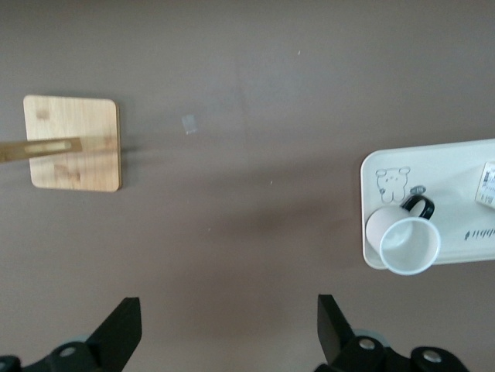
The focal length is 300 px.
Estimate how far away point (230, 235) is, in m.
0.557
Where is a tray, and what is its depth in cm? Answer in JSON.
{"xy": [442, 172], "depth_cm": 51.9}
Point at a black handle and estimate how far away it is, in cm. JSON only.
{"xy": [414, 199], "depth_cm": 50.6}
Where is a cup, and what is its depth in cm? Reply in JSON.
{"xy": [406, 240], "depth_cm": 54.9}
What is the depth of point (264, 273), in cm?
57.1
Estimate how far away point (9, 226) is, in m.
0.568
